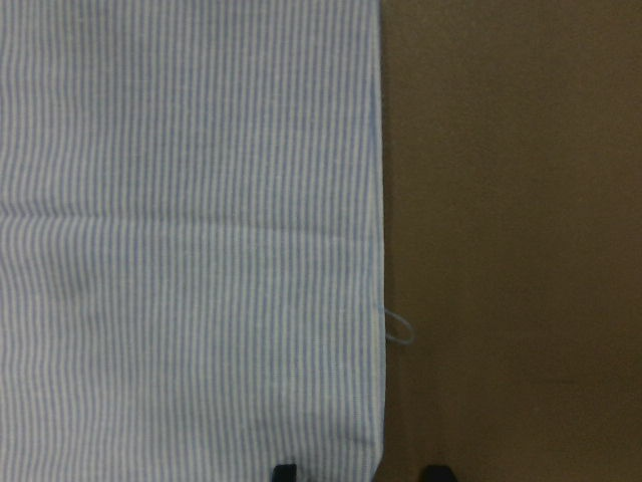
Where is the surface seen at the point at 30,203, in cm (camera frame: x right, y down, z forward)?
(-9.0, -1.1, 14.3)

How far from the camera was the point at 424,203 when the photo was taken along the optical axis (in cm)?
14.6

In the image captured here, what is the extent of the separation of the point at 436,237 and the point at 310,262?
4.1 centimetres

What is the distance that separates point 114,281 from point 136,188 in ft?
0.098

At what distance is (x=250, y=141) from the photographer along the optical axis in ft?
0.472

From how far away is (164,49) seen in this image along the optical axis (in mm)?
142

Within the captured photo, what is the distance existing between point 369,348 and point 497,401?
45 mm

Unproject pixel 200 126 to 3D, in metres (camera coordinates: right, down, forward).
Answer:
(-0.038, -0.035, 0.144)

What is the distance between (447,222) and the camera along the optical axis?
0.147 meters

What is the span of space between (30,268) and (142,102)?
0.062m

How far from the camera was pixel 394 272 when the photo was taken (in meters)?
0.148

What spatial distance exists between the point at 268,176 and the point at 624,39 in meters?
0.119

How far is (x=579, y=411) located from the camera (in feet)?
0.490

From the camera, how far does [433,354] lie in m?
0.149

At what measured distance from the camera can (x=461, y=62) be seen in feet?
0.473

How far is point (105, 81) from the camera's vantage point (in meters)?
0.143

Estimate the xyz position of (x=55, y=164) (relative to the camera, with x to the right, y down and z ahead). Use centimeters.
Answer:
(-8.3, -2.3, 14.3)
